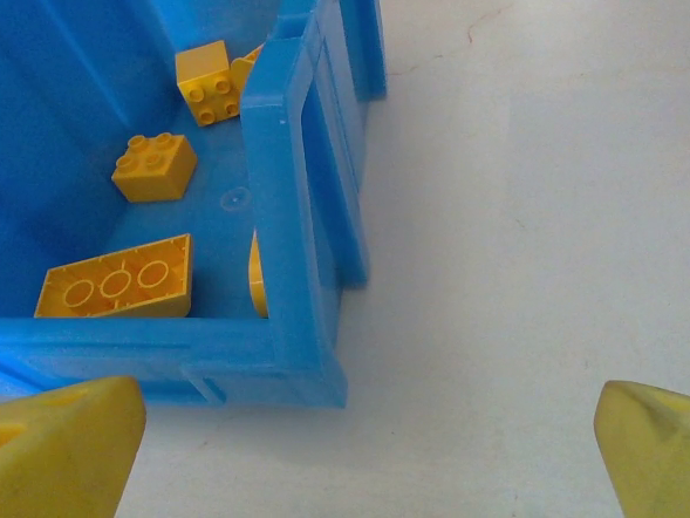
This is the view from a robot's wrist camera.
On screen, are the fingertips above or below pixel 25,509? Above.
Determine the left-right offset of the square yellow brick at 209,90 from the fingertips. 0.095 m to the left.
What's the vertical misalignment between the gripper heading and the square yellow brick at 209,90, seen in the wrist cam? 0.027 m up.
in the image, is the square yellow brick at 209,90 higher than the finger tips Yes.
